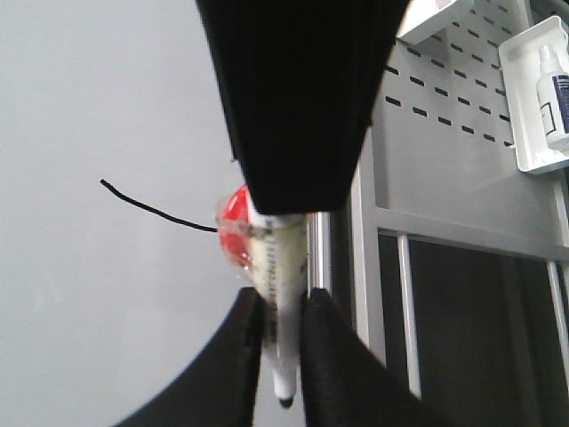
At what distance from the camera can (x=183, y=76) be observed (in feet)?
1.107

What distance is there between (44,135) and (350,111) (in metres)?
0.249

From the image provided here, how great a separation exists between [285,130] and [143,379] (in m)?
0.233

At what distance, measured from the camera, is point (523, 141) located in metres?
0.573

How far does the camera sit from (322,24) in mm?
80

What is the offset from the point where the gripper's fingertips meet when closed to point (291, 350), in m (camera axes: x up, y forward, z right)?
(-0.011, 0.008, 0.002)

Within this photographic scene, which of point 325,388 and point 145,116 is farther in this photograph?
point 145,116

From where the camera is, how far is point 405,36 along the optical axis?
0.487 m

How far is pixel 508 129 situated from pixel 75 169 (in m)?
0.528

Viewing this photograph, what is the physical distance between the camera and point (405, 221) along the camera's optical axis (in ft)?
1.357

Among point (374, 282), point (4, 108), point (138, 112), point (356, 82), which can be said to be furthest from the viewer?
point (374, 282)

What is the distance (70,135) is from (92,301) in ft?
0.346

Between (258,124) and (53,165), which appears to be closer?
(258,124)

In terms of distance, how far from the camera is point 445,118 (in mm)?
513

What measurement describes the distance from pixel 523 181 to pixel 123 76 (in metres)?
0.496

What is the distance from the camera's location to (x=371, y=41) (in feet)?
0.271

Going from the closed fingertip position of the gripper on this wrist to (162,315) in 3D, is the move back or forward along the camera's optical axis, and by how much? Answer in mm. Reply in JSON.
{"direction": "forward", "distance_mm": 165}

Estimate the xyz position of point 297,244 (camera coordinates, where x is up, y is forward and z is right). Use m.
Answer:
(-0.012, 0.111, 0.003)

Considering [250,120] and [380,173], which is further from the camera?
[380,173]

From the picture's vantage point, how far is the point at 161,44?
1.099 ft

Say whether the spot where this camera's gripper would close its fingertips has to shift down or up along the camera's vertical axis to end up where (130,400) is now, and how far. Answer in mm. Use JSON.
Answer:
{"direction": "down", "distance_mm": 87}

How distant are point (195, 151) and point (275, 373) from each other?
223mm

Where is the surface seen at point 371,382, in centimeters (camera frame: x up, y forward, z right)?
(-3.1, 7.3, 1.4)

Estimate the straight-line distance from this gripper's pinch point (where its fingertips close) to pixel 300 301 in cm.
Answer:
0.7

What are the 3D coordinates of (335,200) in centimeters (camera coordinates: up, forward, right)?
(-0.1, 10.0, 1.2)

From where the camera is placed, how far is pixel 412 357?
383 millimetres

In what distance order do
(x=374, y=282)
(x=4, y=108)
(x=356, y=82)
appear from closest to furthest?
1. (x=356, y=82)
2. (x=4, y=108)
3. (x=374, y=282)
